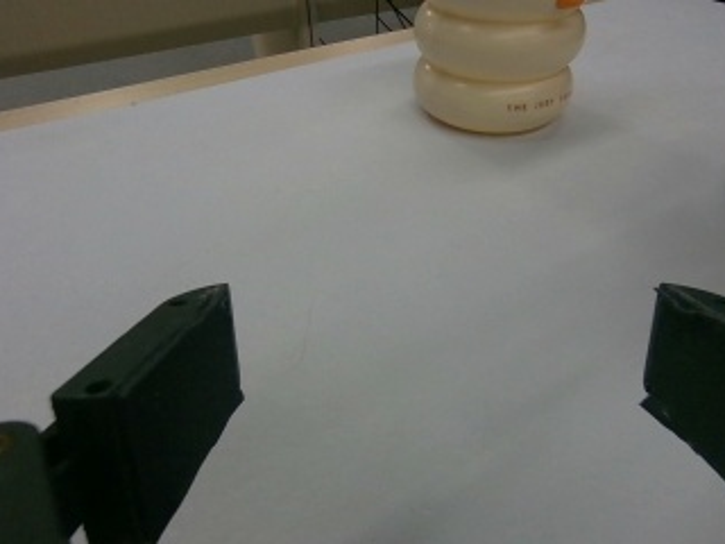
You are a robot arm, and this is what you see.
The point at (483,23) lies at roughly 266 mm from the camera.
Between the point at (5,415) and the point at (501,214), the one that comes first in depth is the point at (5,415).
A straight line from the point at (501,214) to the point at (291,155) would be 132 mm long.
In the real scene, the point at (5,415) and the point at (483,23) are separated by 279 mm, point to point.
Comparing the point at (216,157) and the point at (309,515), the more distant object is the point at (216,157).
